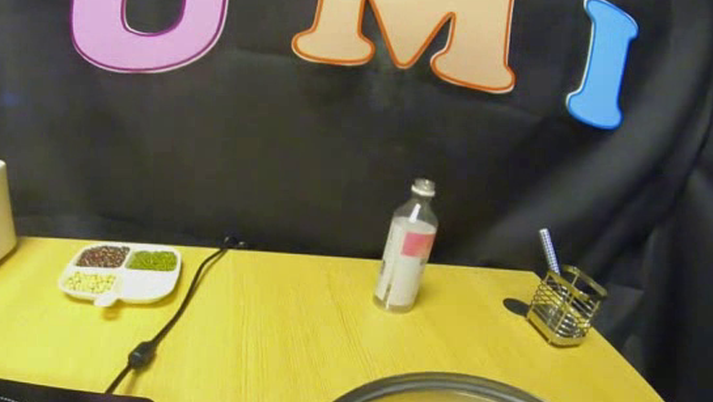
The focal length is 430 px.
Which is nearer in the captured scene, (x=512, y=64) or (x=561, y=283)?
(x=561, y=283)

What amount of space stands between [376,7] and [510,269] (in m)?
0.57

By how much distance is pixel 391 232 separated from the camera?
0.53m

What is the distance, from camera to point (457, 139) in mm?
650

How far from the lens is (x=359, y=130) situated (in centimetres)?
63.0

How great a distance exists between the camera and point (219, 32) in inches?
21.49

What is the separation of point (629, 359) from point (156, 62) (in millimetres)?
1182

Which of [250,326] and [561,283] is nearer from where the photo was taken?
[250,326]

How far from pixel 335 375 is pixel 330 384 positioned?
0.053 feet

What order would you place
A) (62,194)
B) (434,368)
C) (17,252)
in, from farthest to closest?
(62,194) → (17,252) → (434,368)

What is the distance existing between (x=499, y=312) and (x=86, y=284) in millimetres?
570

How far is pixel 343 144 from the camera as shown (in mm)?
634

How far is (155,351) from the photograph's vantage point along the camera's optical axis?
1.164 ft

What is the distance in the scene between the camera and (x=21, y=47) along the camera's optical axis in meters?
0.49

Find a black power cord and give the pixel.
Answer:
[174,320]

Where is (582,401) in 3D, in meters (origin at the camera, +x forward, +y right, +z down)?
(0.390, 0.283, 0.243)

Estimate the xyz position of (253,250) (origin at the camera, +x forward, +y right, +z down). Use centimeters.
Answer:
(66.7, -16.9, 9.1)

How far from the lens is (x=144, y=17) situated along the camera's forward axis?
0.52 meters
